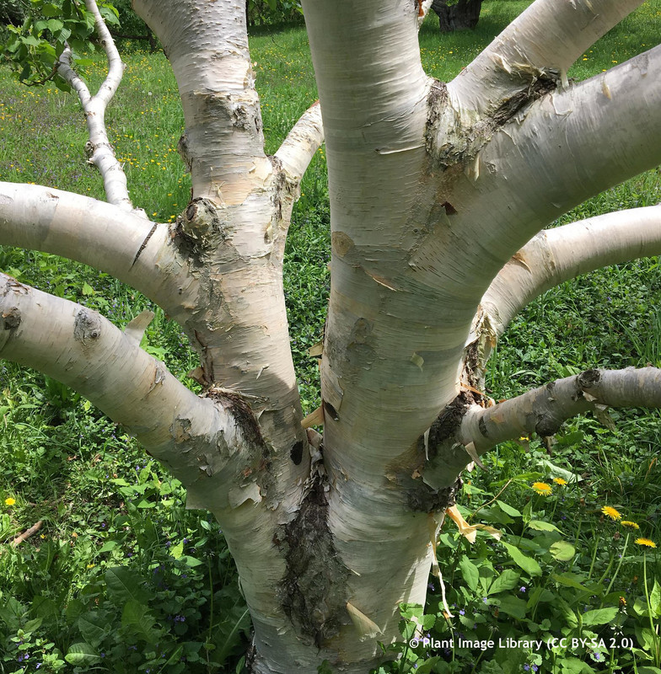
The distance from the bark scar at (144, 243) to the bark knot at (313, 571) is 0.57 m.
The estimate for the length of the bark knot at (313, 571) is 0.26 m.
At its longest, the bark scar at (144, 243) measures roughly 0.07 m.
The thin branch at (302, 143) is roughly 0.06 m across.
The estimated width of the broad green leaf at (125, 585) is 0.06 m.
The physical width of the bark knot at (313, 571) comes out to 0.10 m.
